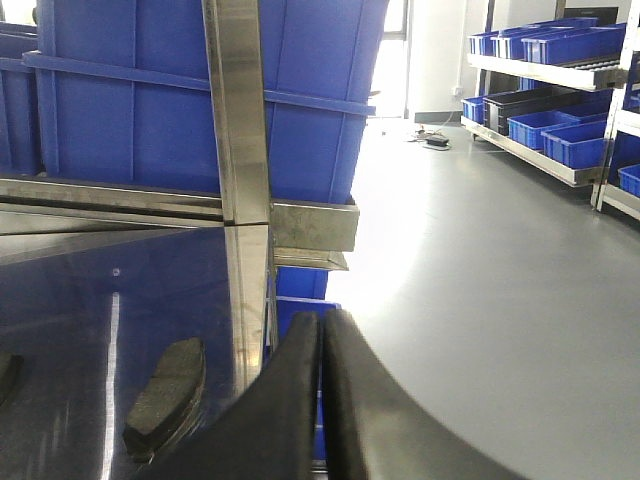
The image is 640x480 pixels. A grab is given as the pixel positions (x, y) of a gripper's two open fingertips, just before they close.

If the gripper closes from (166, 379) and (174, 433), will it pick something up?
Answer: No

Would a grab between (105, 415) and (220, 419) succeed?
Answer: Yes

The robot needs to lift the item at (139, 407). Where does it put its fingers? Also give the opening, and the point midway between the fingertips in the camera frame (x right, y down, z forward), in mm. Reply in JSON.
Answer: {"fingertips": [[136, 392], [215, 396]], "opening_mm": 58, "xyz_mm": [-104, 122, 358]}

